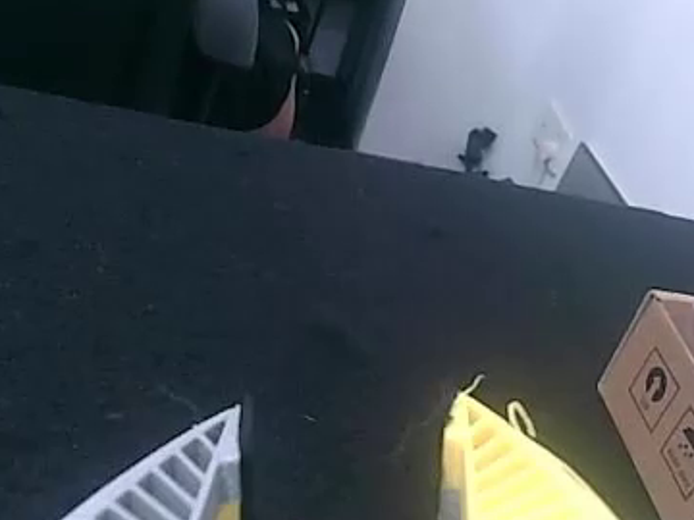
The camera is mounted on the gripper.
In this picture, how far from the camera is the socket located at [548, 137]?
~169.8 centimetres
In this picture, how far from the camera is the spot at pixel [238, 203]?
~47.4 centimetres
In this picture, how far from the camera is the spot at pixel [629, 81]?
~146.8 centimetres
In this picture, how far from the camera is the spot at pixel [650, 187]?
~138.0 centimetres
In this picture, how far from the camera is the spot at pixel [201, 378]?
~35.4 centimetres
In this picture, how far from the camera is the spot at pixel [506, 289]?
~47.0 centimetres
